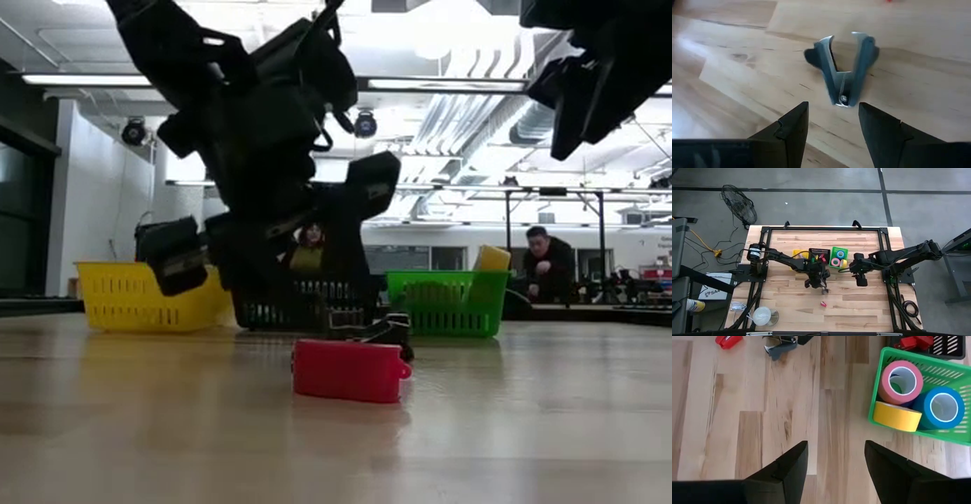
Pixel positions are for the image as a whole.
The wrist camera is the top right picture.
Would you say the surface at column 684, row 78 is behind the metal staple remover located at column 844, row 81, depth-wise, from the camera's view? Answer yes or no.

yes

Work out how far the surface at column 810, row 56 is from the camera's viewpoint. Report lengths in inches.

about 5.1 inches

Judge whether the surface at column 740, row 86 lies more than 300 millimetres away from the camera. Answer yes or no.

no

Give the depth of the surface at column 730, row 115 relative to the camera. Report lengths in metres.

about 0.184 metres

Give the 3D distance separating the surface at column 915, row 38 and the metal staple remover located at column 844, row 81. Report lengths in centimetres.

about 6.4 centimetres

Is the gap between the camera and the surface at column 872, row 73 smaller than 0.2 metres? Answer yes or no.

yes

